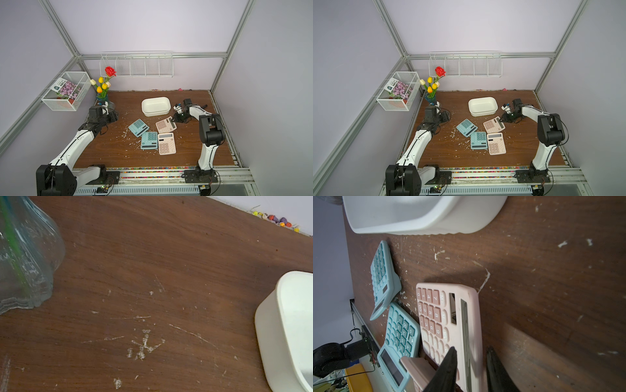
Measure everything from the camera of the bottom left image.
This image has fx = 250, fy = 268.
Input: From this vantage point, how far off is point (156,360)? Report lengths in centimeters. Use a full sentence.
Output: Point (156,360) has a depth from the camera of 28.6 cm.
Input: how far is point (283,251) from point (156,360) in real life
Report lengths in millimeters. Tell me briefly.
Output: Straight-line distance, point (156,360) to point (283,251): 312 mm.
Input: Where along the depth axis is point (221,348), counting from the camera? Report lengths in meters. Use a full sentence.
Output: The distance between the lens and point (221,348) is 0.320 m.
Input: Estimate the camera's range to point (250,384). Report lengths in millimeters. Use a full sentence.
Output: The z-distance from the camera to point (250,384) is 306 mm.
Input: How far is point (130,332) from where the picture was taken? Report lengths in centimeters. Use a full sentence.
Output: From where the picture was taken, point (130,332) is about 29.4 cm away.
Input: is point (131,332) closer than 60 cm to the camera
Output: yes
